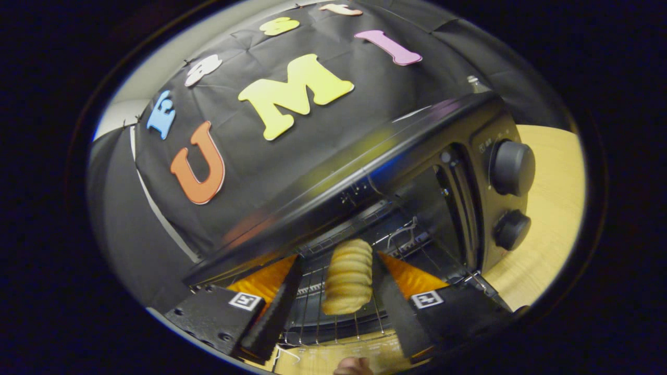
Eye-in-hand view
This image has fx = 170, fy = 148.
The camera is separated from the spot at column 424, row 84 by 412 millimetres.
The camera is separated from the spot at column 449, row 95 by 423 millimetres.
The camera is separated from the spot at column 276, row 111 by 447 millimetres.
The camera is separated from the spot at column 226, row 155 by 465 millimetres.
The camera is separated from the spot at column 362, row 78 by 415 millimetres.
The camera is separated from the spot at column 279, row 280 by 96 millimetres.
